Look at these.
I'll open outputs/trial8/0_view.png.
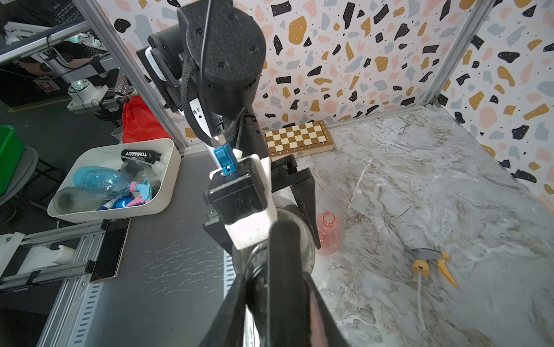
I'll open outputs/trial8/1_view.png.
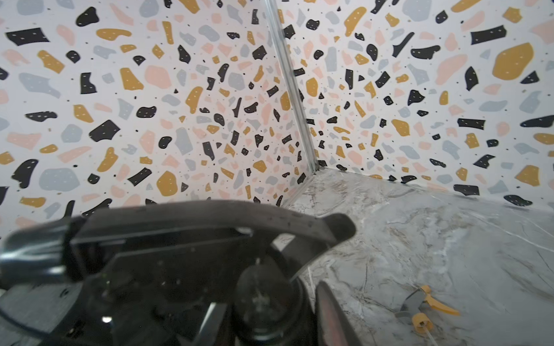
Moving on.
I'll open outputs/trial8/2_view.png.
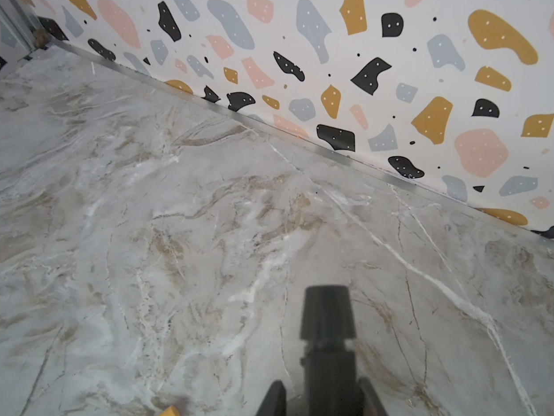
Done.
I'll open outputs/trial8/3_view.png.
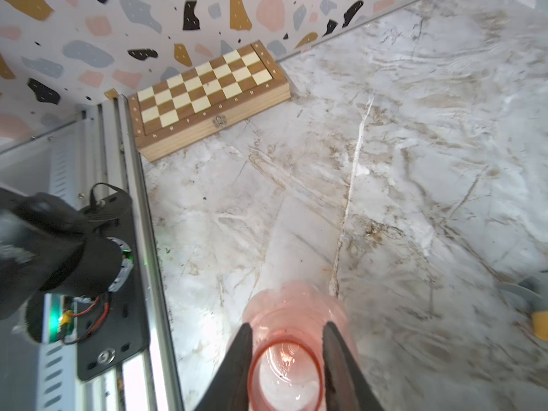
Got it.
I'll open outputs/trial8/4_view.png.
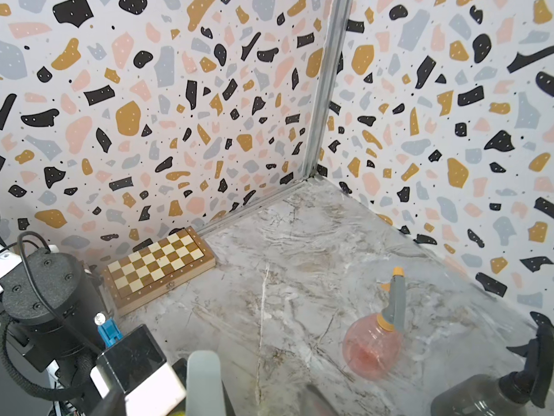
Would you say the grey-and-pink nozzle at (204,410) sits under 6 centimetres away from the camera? no
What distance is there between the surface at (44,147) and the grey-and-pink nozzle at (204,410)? 59.0 centimetres
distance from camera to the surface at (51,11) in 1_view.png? 42.2 centimetres
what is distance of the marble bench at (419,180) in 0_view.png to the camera 58.2 centimetres
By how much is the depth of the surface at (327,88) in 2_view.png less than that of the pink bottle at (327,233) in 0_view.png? 6.8 centimetres
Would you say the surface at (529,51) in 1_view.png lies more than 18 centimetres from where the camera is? yes
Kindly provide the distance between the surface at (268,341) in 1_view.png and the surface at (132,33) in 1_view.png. 65.8 centimetres
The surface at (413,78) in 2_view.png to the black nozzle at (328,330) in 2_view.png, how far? 29.7 centimetres
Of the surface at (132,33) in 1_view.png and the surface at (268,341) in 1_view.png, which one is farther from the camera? the surface at (132,33) in 1_view.png
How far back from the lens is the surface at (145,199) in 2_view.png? 36.7 centimetres
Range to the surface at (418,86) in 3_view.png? 33.8 centimetres
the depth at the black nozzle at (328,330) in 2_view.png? 7.5 centimetres
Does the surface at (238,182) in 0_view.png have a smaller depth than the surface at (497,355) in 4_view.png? yes
